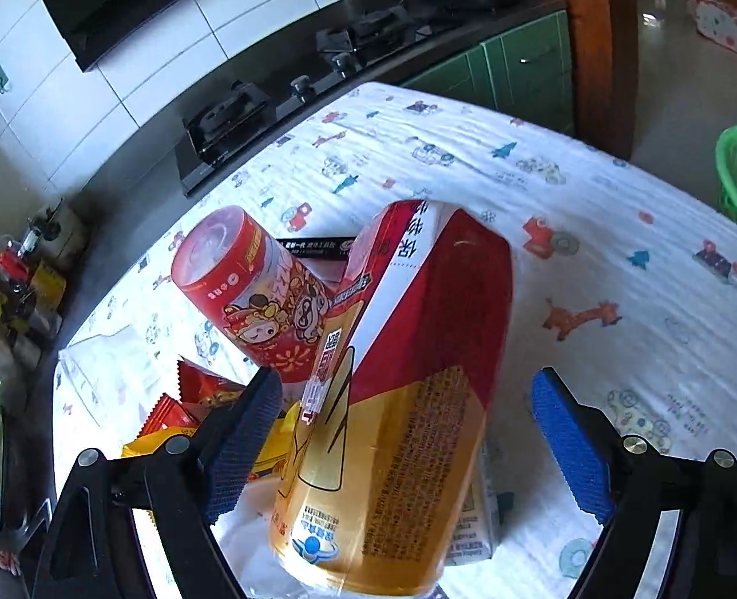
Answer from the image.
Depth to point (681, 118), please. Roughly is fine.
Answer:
About 44 inches.
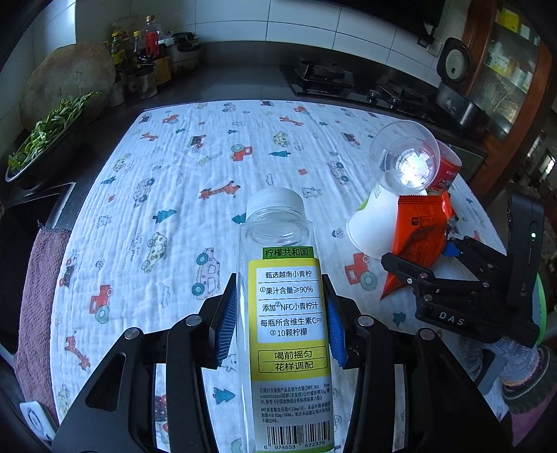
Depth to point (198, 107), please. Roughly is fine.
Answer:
About 16 inches.
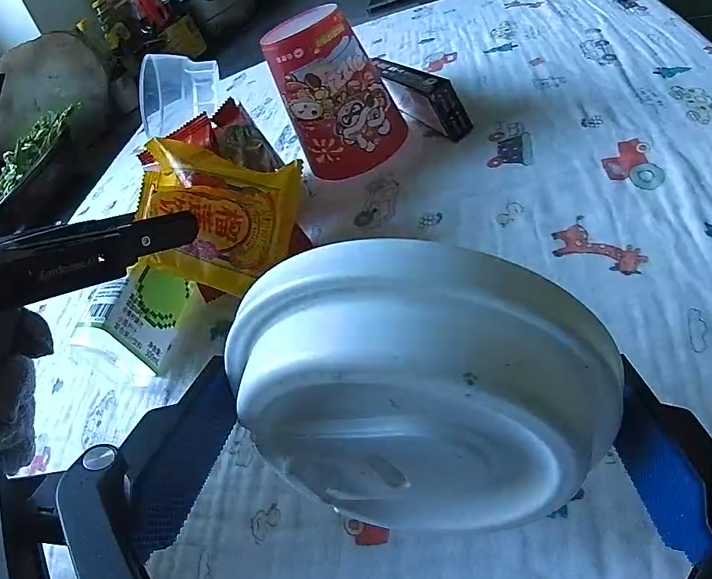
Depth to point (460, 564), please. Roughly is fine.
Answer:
About 6 inches.
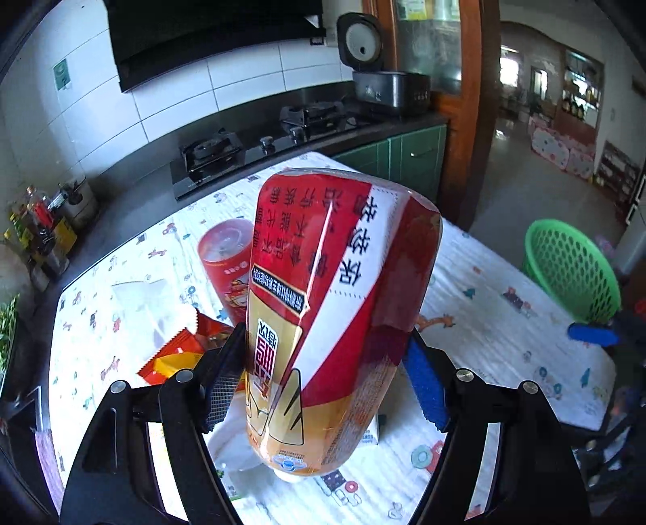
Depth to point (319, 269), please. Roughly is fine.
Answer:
About 3 inches.
